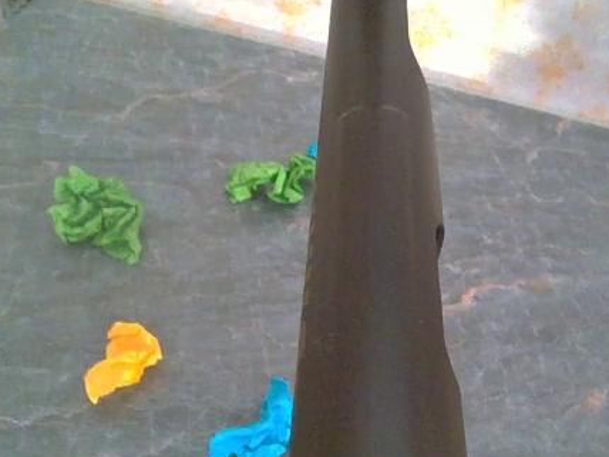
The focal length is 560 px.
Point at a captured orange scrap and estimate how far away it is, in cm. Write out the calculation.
Pixel: (133, 350)
Opposite edges: (87, 394), (147, 331)
Apparent size = √((147 - 87)² + (394 - 331)²) = 87 px
Real size ≈ 4.7 cm
Depth = focal length × real size / apparent size = 560 × 4.7 / 87 = 30.3 cm
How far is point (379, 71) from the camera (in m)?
0.10
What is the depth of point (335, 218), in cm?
8.5
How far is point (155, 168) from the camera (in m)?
0.44
